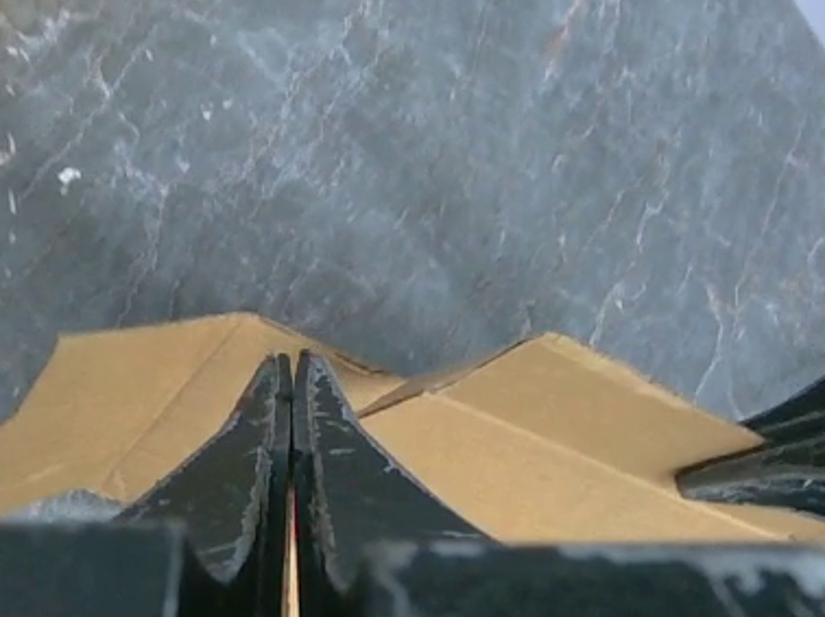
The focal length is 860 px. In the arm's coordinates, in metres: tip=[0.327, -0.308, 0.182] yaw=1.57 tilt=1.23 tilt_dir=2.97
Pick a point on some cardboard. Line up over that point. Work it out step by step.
Cardboard: pixel (544, 441)
Going straight down, the gripper lands at: (84, 461)
Offset right in the image ≈ 0.088 m
Offset up in the image ≈ -0.003 m
Image right, in the arm's axes = (cos(yaw), sin(yaw)) = (cos(1.57), sin(1.57)) = (0.001, 1.000)
Image up, in the arm's axes = (-sin(yaw), cos(yaw)) = (-1.000, 0.001)
Move = offset right × image right + offset up × image up = 0.088 × (0.001, 1.000) + (-0.003) × (-1.000, 0.001) = (0.003, 0.088) m
Target = tip + move = (0.327, -0.308) + (0.003, 0.088) = (0.330, -0.220) m
Distance to move = √(0.003² + 0.088²) = 0.088 m
Already lined up (within 0.02 m)? 0.088 ≥ 0.02, so no
